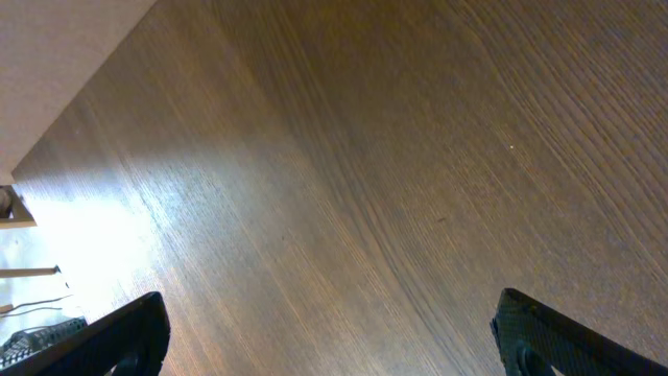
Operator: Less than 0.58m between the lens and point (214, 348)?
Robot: Yes
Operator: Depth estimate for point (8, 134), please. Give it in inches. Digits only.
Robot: 16.6
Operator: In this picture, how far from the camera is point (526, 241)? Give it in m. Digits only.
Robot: 0.273
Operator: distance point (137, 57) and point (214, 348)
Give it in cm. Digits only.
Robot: 34.4
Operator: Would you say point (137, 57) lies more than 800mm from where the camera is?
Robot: No
